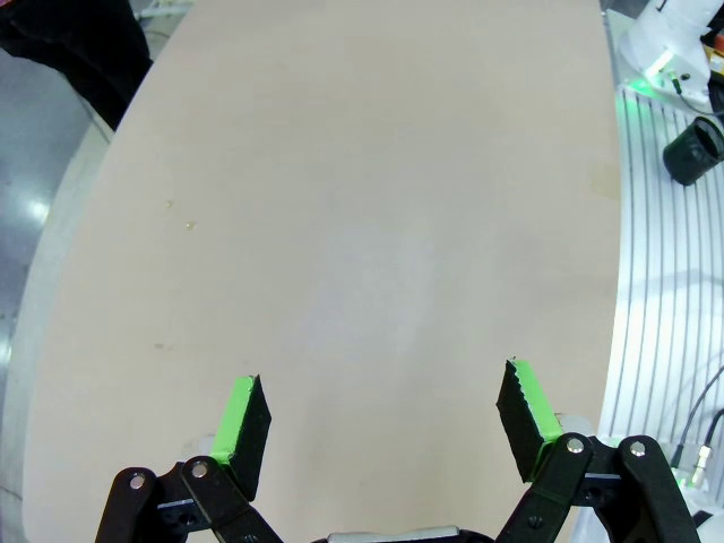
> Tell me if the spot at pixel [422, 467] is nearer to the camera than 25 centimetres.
nope
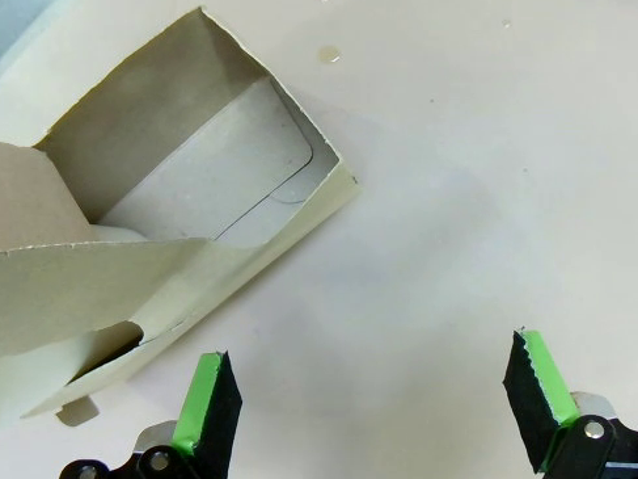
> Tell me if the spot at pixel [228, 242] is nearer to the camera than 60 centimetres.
yep
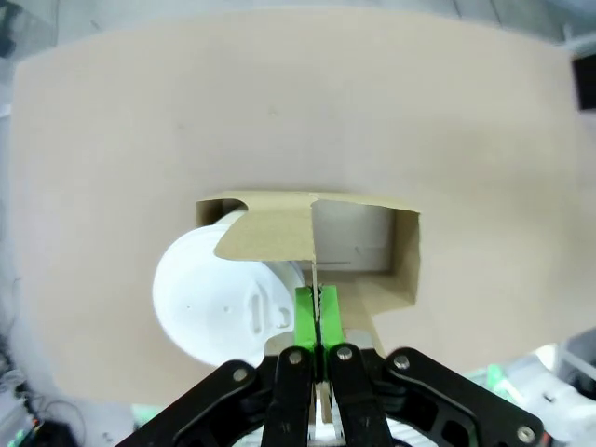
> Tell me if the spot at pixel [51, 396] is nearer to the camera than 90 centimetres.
nope
